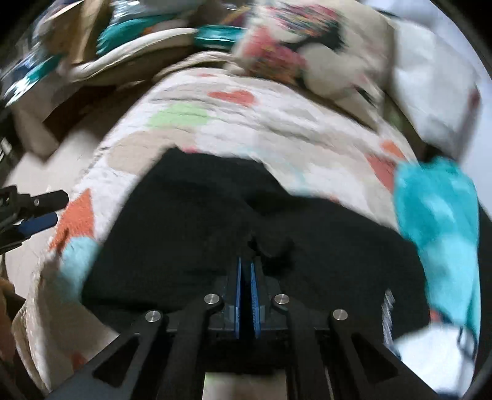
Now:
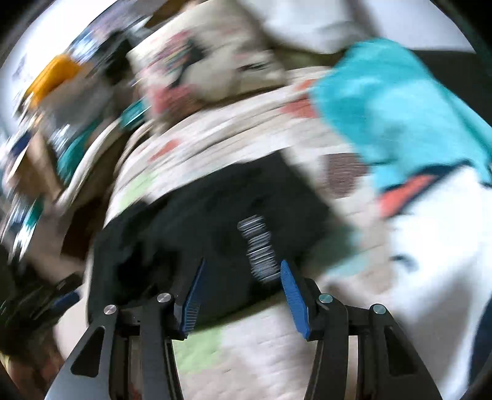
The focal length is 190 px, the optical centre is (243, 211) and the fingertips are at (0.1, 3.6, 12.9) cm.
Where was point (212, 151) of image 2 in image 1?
[290, 143]
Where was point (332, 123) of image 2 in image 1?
[399, 209]
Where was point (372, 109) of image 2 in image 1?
[440, 240]
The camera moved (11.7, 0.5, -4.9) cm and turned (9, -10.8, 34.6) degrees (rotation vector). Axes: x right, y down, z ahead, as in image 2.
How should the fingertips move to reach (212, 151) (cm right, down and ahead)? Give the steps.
Same point in image 1: (290, 143)
Lens distortion: small
Without the rotation = (290, 143) rotated by (-9, 10.8, -34.6) degrees = (285, 147)
Shift in x = 285 - 212 = 73 px
Pixels from centre = 285 - 243 = 42 px
Depth = (focal length · move right - pixels from centre · move ahead) / shift = (190 · 11.7 - 42 · (-4.9)) / 73 = (2223 - (-205.8)) / 73 = 2428.8 / 73 = 33.3 cm
Right of the camera ≈ -5.7 cm
Down from the camera ≈ -11.1 cm
Offset = (right, down, depth) - fingertips = (-5.7, -11.1, 33.3) - (0.1, 3.6, 12.9) = (-5.8, -14.7, 20.4) cm
Would closing now pinch that exact spot? no
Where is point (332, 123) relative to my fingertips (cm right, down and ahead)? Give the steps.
Same point in image 1: (399, 209)
Lens distortion: too large to triangulate
Estimated depth ≈ 23.8 cm
Right of the camera ≈ 13.2 cm
Down from the camera ≈ -13.1 cm
Offset = (right, down, depth) - fingertips = (13.2, -13.1, 23.8) - (0.1, 3.6, 12.9) = (13.1, -16.7, 10.9) cm
Would closing now pinch that exact spot? no
